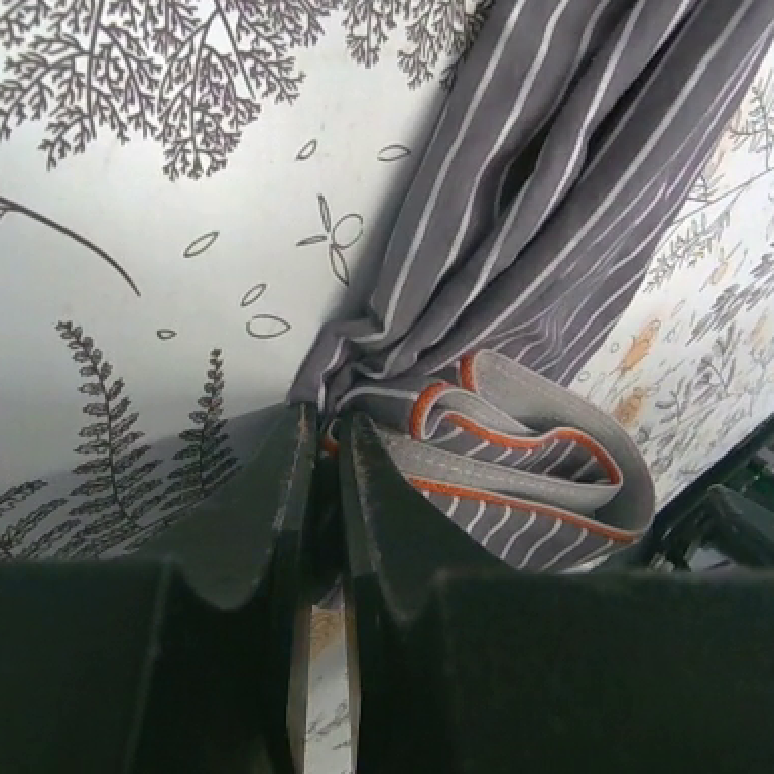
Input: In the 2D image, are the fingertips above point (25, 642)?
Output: Yes.
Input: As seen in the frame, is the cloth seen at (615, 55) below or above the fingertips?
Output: Above.
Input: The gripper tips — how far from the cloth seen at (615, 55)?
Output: Approximately 8.2 centimeters.
